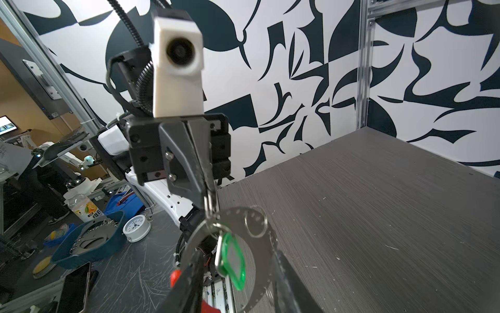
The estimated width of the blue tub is 25.5 cm.
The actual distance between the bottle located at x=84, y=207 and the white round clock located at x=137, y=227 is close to 26.6 cm.
